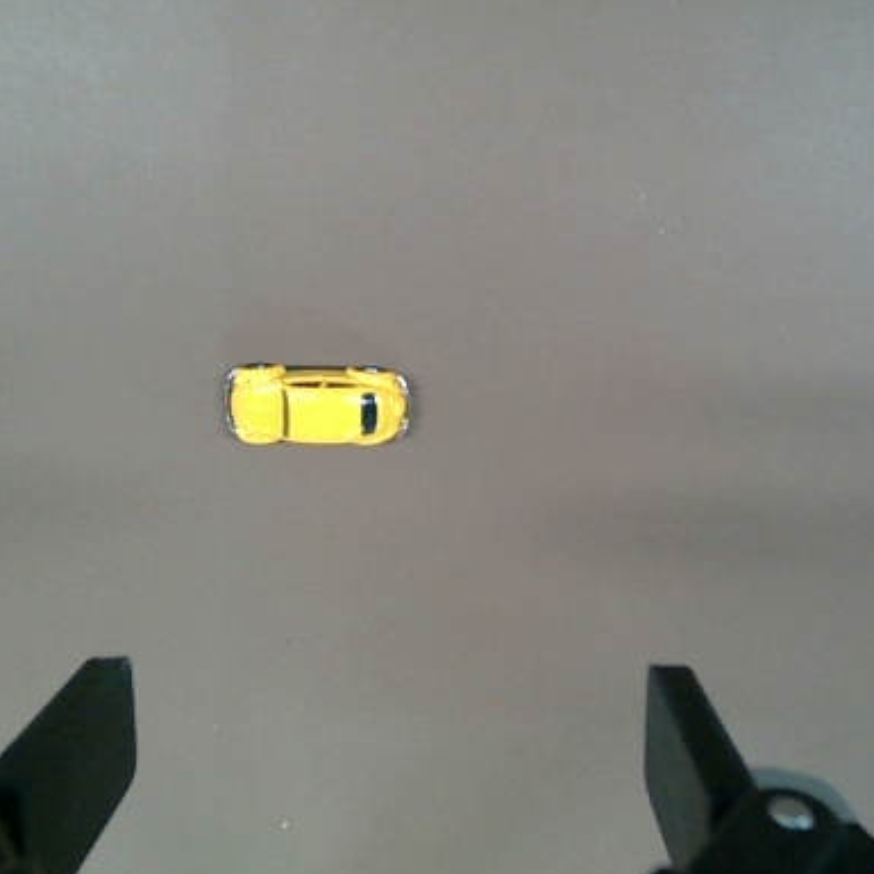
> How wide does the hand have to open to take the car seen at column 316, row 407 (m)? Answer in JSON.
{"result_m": 0.045}
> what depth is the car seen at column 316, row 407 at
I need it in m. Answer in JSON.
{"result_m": 0.510}
